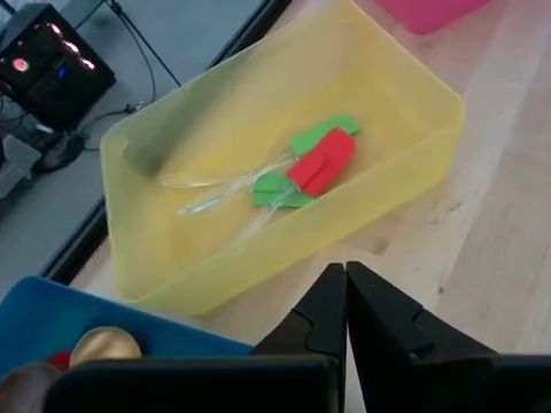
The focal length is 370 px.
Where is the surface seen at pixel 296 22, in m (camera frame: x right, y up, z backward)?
(0.020, 0.166, -0.334)

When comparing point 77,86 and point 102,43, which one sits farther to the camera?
point 102,43

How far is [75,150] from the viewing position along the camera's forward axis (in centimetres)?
214.9

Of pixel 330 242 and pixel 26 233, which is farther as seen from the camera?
pixel 26 233

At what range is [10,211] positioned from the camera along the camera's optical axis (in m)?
2.062

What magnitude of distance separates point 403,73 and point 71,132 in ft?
7.932

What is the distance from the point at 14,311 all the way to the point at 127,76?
2.440 metres

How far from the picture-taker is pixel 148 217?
13.47 inches

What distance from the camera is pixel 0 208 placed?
2.110 meters

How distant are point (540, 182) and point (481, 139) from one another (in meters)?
0.055

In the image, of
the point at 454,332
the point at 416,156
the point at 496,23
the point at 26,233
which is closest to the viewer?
the point at 454,332

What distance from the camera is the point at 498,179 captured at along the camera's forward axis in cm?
25.7

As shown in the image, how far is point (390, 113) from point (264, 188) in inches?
5.17

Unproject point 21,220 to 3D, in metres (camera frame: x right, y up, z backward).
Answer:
(-1.286, -0.074, -1.984)

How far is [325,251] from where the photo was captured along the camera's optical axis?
0.281 metres

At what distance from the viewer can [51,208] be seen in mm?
1945

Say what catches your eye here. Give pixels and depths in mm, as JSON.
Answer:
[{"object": "yellow bin", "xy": [418, 172], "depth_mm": 247}]

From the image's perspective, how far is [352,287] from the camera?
8.7cm
